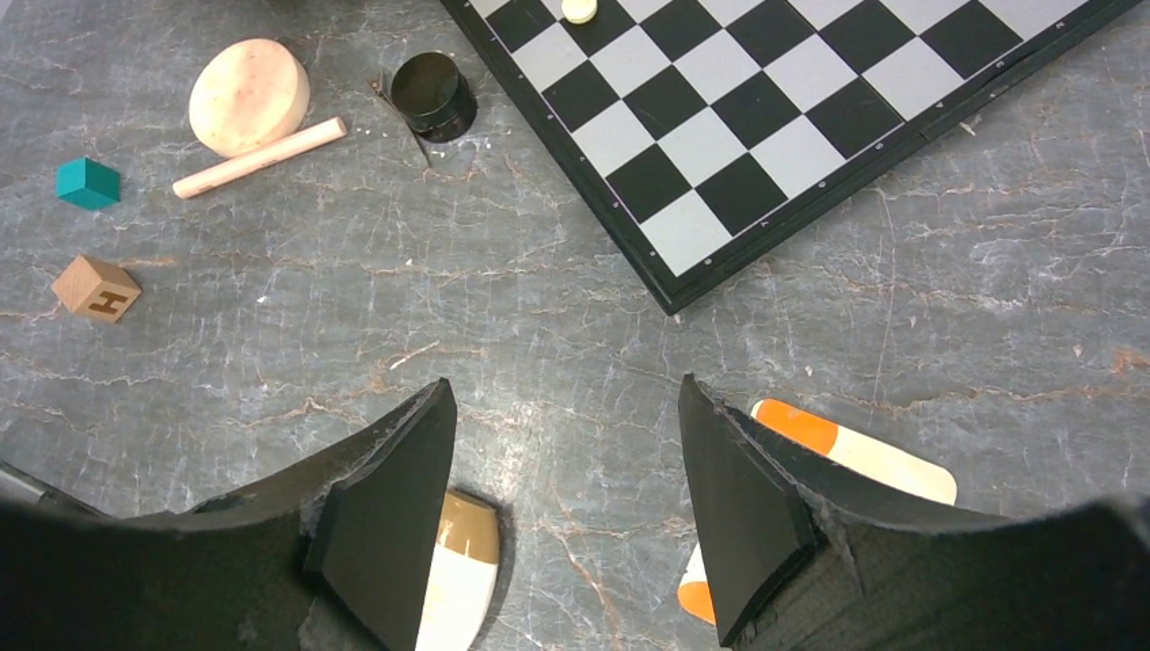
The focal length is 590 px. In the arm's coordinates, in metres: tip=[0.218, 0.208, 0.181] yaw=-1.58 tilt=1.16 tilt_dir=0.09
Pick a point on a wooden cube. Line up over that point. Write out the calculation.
Wooden cube: pixel (98, 290)
Where the gripper would land: (639, 440)
Gap right in the picture ≈ -0.347 m
Gap up in the picture ≈ 0.099 m
Picture right, in the arm's axes = (cos(yaw), sin(yaw)) = (cos(-1.58), sin(-1.58)) = (-0.009, -1.000)
Picture up, in the arm's axes = (-sin(yaw), cos(yaw)) = (1.000, -0.009)
Move = gap right · picture right + gap up · picture up = -0.347 · (-0.009, -1.000) + 0.099 · (1.000, -0.009) = (0.102, 0.346) m
Goal = tip + move = (0.218, 0.208) + (0.102, 0.346) = (0.320, 0.554) m
Length of the move = √(0.102² + 0.346²) = 0.361 m
Lined up to begin with (within 0.02 m)? 0.361 ≥ 0.02, so no
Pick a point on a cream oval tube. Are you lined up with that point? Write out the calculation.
Cream oval tube: pixel (465, 556)
Where the gripper would land: (639, 440)
Gap right in the picture ≈ -0.085 m
Gap up in the picture ≈ -0.058 m
Picture right, in the arm's axes = (cos(yaw), sin(yaw)) = (cos(-1.58), sin(-1.58)) = (-0.009, -1.000)
Picture up, in the arm's axes = (-sin(yaw), cos(yaw)) = (1.000, -0.009)
Move = gap right · picture right + gap up · picture up = -0.085 · (-0.009, -1.000) + (-0.058) · (1.000, -0.009) = (-0.057, 0.086) m
Goal = tip + move = (0.218, 0.208) + (-0.057, 0.086) = (0.161, 0.294) m
Length of the move = √((-0.057)² + 0.086²) = 0.103 m
Lined up (within 0.02 m)? 0.103 ≥ 0.02, so no
